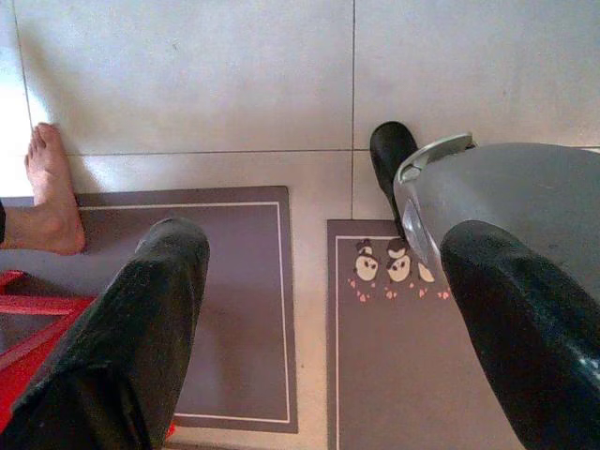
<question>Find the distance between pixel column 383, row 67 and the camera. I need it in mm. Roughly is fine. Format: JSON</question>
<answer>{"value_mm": 575}</answer>
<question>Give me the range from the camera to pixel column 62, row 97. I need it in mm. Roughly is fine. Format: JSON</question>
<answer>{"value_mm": 645}</answer>
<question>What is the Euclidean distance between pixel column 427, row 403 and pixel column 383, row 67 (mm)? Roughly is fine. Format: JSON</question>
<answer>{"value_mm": 573}</answer>
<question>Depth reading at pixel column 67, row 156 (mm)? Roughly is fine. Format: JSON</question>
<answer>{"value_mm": 669}</answer>
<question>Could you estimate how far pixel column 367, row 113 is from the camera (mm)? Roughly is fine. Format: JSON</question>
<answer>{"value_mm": 593}</answer>
